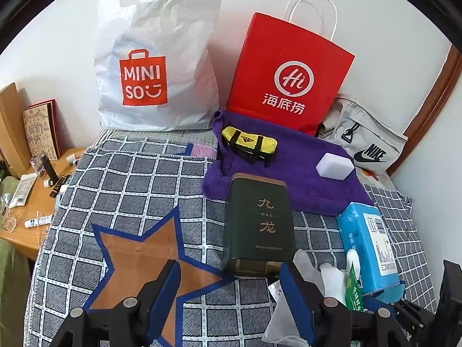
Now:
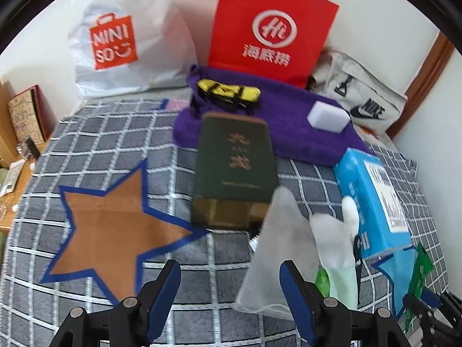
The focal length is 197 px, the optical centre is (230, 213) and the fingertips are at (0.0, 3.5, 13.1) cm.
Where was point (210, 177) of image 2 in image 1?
[244, 241]
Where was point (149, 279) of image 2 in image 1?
[188, 317]
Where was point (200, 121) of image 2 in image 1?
[229, 179]
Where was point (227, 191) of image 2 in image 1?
[258, 253]
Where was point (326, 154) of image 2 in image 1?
[332, 207]
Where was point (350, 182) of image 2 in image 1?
[350, 232]
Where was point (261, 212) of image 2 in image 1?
[279, 263]
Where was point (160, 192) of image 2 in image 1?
[193, 242]
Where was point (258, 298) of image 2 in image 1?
[278, 332]
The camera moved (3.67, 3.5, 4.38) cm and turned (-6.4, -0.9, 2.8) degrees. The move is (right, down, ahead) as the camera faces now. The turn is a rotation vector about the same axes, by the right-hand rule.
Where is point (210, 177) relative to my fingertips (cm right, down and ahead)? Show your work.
Match in image 1: (244, 241)
Lens distortion: small
Without the rotation = (244, 241) rotated by (6.4, 0.9, -2.8) degrees = (248, 218)
Parallax in y = 218 - 177 = 41 px
Pixels from centre = 218 - 213 = 5 px
Depth = (focal length · move down - pixels from centre · move ahead) / parallax = (197 · 3.5 - 5 · 4.38) / 41 = (689.5 - 21.9) / 41 = 667.6 / 41 = 16.3 cm
Right of the camera = (x - centre x) · depth / focal length = (210 - 230) · 16.3 / 197 = -1.7 cm
Down from the camera = (y - centre y) · depth / focal length = (177 - 213) · 16.3 / 197 = -3.0 cm
Offset = (right, down, depth) - fingertips = (-1.7, -3.0, 16.3) - (0.0, 3.5, 13.1) = (-1.7, -6.5, 3.2) cm
Between the fingers? no
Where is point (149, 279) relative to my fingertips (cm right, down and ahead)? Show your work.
Match in image 1: (188, 317)
Lens distortion: too large to triangulate
Depth ≈ 16.8 cm
Right of the camera ≈ -7.7 cm
Down from the camera ≈ 6.2 cm
Offset = (right, down, depth) - fingertips = (-7.7, 6.2, 16.8) - (0.0, 3.5, 13.1) = (-7.7, 2.7, 3.7) cm
Between the fingers? no
